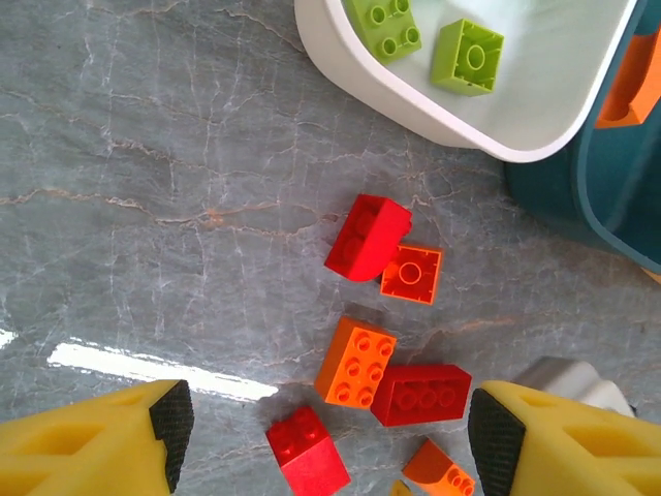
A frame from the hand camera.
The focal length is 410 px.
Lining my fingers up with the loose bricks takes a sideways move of 0.015 m to the right.
